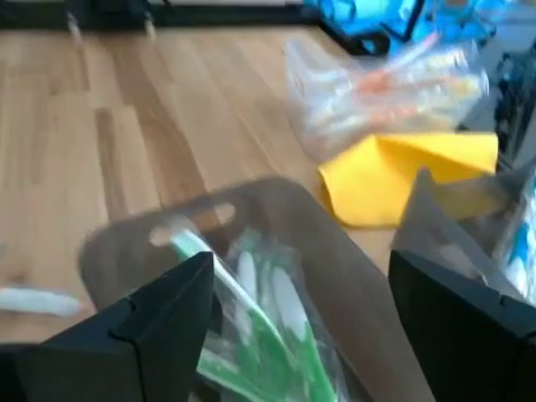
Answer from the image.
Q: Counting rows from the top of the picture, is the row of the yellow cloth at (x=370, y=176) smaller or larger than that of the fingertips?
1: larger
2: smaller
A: 2
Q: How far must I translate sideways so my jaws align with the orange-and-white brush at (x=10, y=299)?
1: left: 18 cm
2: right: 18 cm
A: 1
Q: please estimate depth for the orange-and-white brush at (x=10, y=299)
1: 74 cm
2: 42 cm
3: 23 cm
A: 3
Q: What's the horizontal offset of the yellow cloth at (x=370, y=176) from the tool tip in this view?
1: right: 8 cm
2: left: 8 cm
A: 1
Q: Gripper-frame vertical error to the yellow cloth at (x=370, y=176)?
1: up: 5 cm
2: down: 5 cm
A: 2
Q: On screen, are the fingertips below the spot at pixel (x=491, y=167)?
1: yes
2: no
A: 1
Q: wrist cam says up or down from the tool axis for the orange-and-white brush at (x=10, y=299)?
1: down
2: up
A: 1
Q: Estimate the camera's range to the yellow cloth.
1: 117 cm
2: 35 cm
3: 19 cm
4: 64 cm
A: 2
